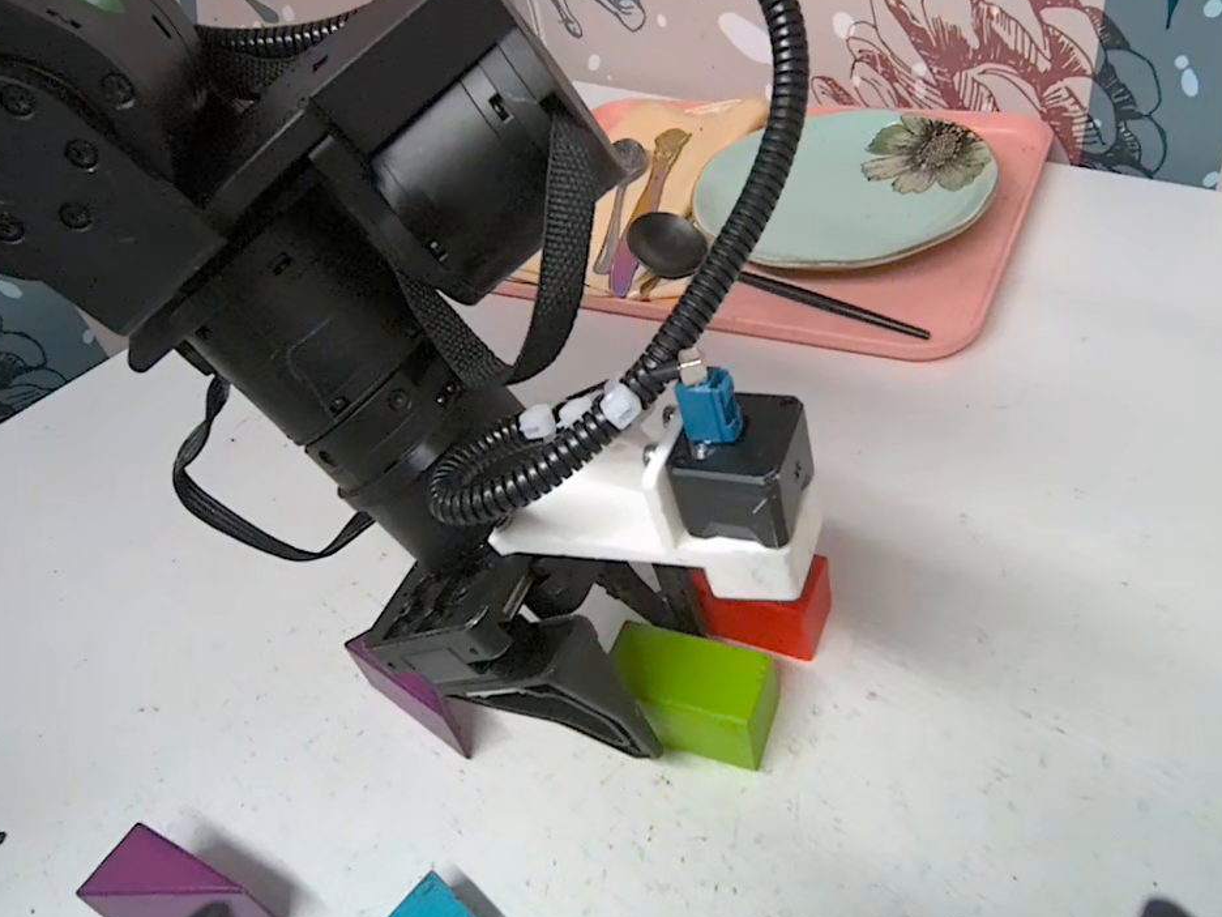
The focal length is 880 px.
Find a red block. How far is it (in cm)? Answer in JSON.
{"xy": [776, 635], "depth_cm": 34.8}
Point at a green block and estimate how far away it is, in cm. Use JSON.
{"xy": [706, 690], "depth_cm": 31.6}
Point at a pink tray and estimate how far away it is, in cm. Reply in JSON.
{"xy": [941, 286], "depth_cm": 51.1}
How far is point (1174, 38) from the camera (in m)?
0.544
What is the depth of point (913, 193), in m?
0.577
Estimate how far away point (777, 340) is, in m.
0.505
